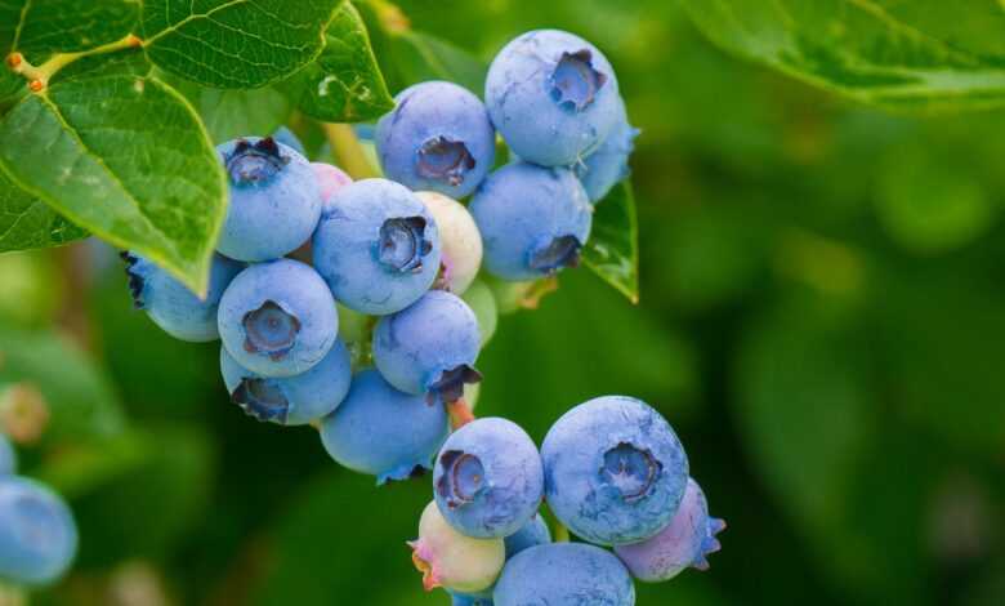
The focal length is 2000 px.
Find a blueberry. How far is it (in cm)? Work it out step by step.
Location: (613, 471)
Edges: (583, 404), (644, 539)
Apparent size = √((644 - 583)² + (539 - 404)²) = 148 px
Physical size ≈ 1.6 cm
Depth = focal length · physical size / apparent size = 2000 · 1.6 / 148 = 21.6 cm
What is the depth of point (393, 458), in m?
0.230
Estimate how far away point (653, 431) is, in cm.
21.5
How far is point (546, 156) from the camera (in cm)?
24.1
